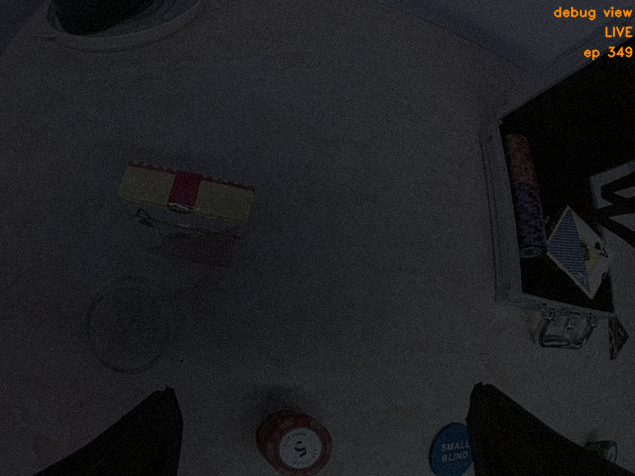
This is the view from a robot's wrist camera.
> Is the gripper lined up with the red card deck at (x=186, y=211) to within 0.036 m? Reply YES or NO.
NO
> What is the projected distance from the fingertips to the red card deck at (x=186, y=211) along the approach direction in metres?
Approx. 0.08 m
